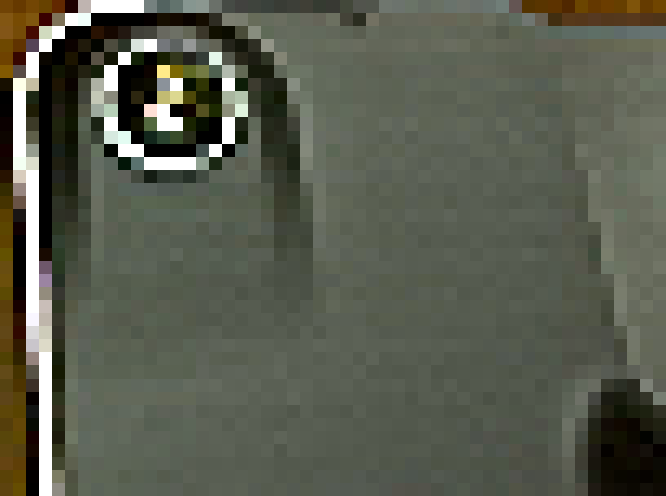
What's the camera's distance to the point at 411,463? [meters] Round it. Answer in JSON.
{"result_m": 0.45}
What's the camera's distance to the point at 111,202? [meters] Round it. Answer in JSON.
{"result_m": 0.48}
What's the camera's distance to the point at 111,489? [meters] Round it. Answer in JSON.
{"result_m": 0.44}
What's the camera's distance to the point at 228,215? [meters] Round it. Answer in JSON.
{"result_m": 0.48}
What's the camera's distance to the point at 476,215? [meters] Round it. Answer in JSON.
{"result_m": 0.49}
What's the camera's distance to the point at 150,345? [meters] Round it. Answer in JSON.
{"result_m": 0.46}
